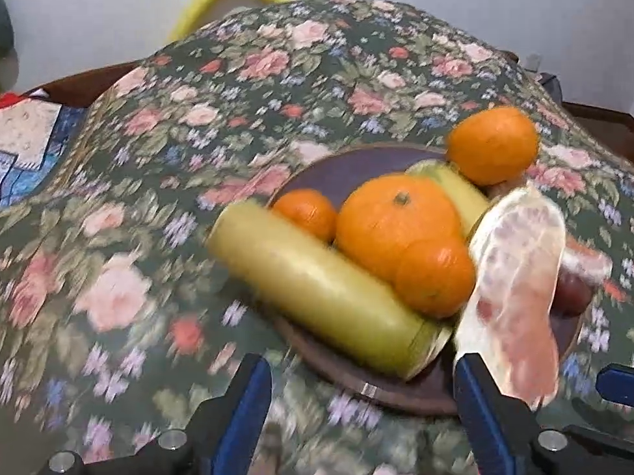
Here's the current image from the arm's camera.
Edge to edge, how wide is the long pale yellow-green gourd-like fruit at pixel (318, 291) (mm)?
35 millimetres

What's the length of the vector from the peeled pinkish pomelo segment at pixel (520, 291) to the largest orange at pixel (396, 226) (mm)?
64 millimetres

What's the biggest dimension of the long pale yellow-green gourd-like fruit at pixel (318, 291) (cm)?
11.1 centimetres

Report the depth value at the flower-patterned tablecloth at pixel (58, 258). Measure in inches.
7.5 inches

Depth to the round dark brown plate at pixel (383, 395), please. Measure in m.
0.164 metres

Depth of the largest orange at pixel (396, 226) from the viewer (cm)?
18.1 centimetres

